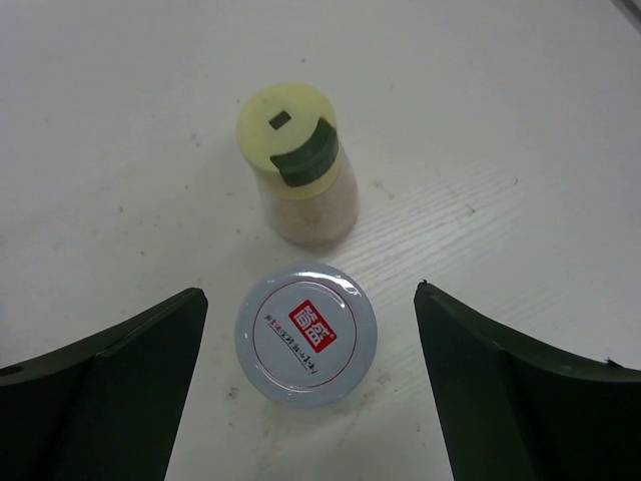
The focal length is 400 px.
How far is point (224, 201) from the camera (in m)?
0.289
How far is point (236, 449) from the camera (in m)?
0.246
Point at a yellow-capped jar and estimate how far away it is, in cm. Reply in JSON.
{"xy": [298, 165], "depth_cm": 17.4}
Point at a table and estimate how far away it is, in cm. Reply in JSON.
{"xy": [521, 119], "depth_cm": 28.1}
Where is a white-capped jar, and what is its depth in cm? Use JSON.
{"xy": [306, 334], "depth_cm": 16.6}
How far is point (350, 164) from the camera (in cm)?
27.9
